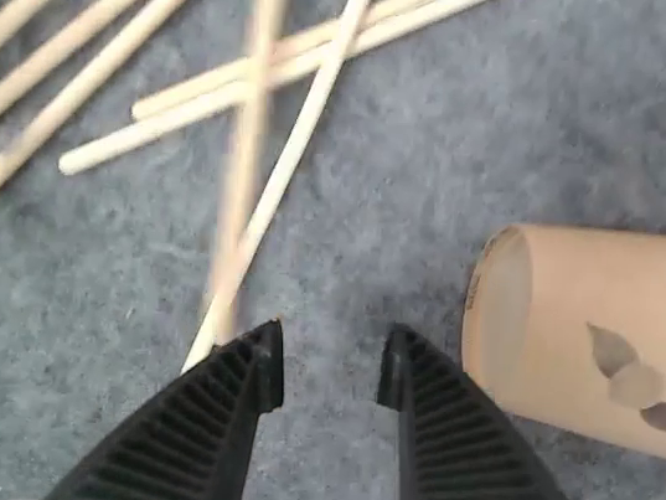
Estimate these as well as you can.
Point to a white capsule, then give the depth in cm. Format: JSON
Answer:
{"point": null, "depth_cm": null}
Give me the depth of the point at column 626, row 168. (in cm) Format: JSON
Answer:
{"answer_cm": 19.4}
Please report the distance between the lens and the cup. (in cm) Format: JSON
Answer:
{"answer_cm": 14.5}
